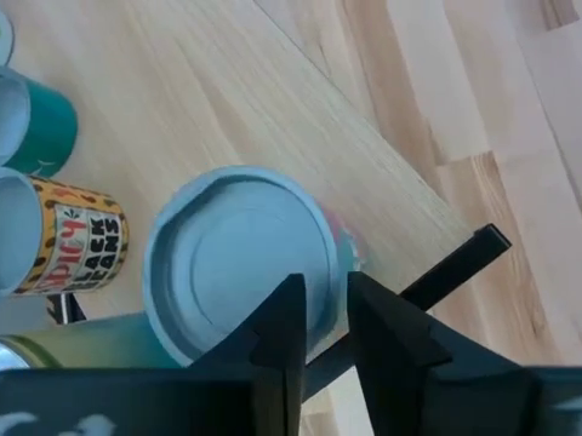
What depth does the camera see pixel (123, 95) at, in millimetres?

It's 238 mm away.

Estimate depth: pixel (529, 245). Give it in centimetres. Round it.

29 cm, roughly.

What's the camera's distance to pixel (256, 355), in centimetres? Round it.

Approximately 6 cm.

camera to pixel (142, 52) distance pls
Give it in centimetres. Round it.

Somewhere near 24 cm.

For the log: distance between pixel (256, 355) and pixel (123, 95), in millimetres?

That's roughly 223 mm.

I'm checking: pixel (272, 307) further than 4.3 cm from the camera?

yep

